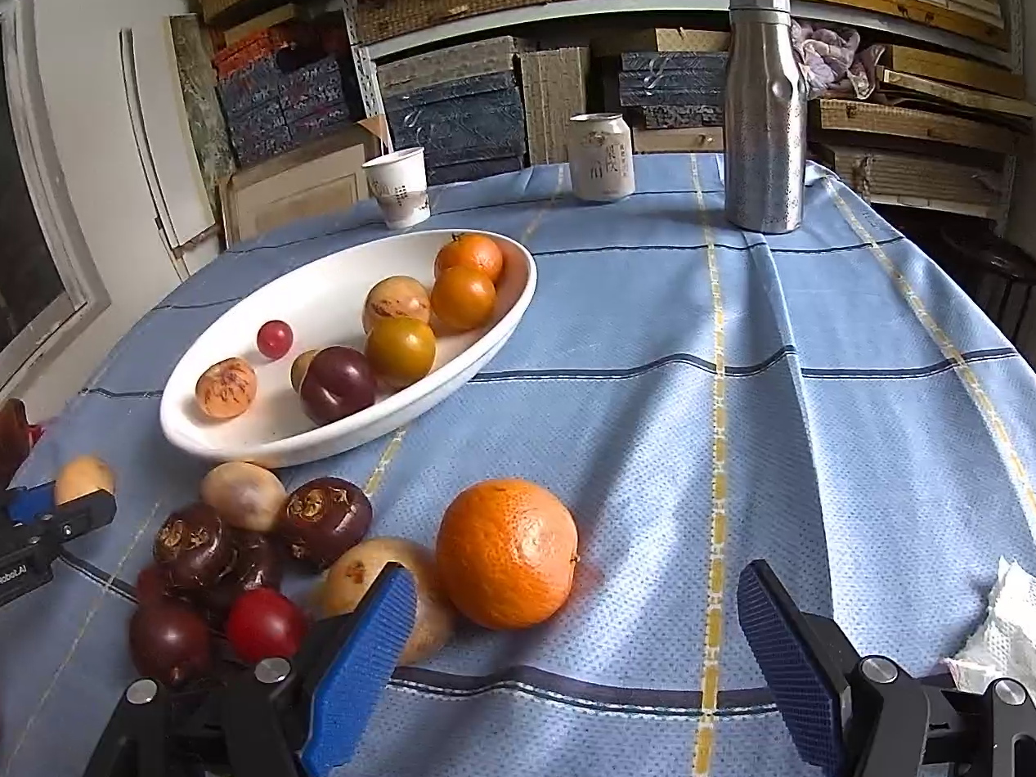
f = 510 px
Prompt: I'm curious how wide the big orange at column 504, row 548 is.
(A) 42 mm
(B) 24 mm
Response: (A)

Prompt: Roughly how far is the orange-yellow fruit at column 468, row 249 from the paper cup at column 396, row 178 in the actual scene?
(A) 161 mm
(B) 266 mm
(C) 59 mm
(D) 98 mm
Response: (B)

